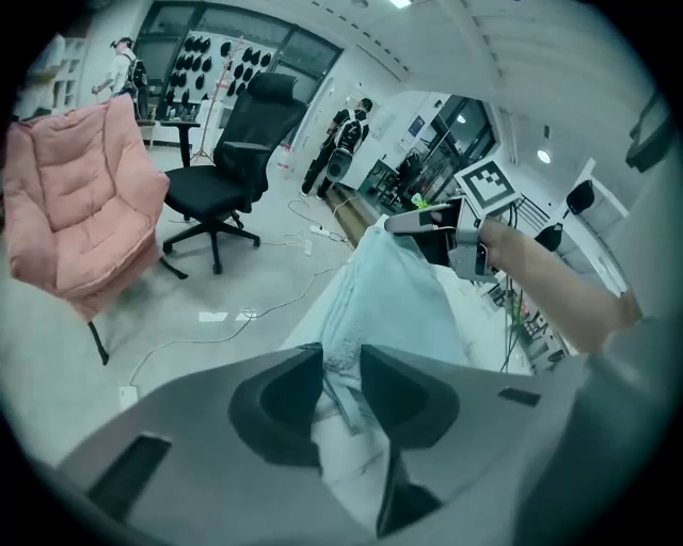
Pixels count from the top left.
Q1. Please tell me the depth of the surface at x=365, y=189 as seen from the camera. (in cm)
A1. Its depth is about 306 centimeters.

Q2. I'm wondering how far the surface at x=378, y=154 is from the surface at x=318, y=126. (in cm)
A2. Roughly 125 centimeters in a straight line.

Q3. Range to the surface at x=318, y=126 in cm?
A3. Close to 197 centimeters.

Q4. The surface at x=255, y=334 — depth in cm?
A4. I'd say 74 centimeters.

Q5. So which is further, the surface at x=202, y=207 or the surface at x=315, y=143?
A5. The surface at x=315, y=143 is further away.

Q6. Depth estimate for the surface at x=271, y=125, please. (in cm)
A6. Its depth is about 69 centimeters.

Q7. Looking at this photo, what's the depth of the surface at x=378, y=154 in cm?
A7. 264 centimeters or so.

Q8. Quick check: how far is the surface at x=255, y=334 from the surface at x=315, y=143 in cm?
A8. It's about 274 centimeters.

